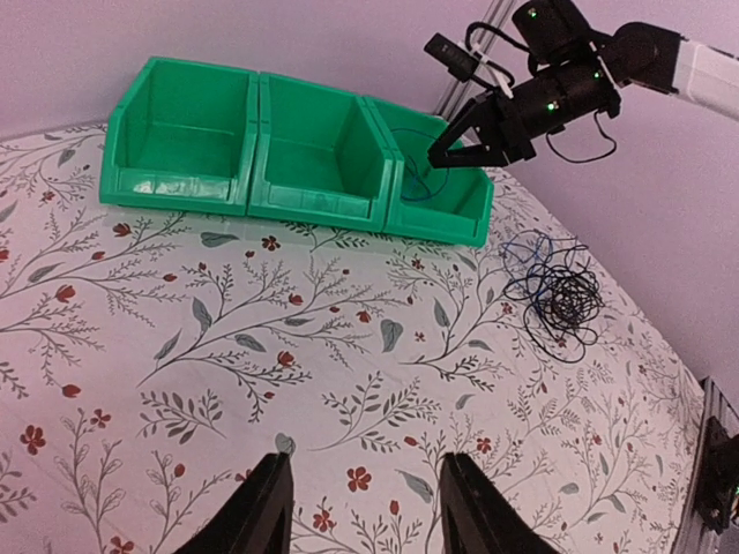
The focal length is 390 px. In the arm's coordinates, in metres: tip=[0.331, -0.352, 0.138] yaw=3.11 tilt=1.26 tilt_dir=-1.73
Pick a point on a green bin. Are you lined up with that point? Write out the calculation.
Green bin: at (186, 69)
Going straight down, the gripper lands at: (274, 527)
Gap right in the picture ~ -0.177 m
Gap up in the picture ~ 0.358 m
Picture right, in the arm's axes = (cos(yaw), sin(yaw)) = (cos(3.11), sin(3.11)) = (-1.000, 0.032)
Picture up, in the arm's axes = (-sin(yaw), cos(yaw)) = (-0.032, -1.000)
Move = gap right * picture right + gap up * picture up = -0.177 * (-1.000, 0.032) + 0.358 * (-0.032, -1.000) = (0.166, -0.364) m
Target = tip + move = (0.331, -0.352) + (0.166, -0.364) = (0.497, -0.716) m
Distance to move = sqrt(0.166**2 + (-0.364)**2) = 0.400 m
Lined up (within 0.02 m)? 0.400 >= 0.02, so no
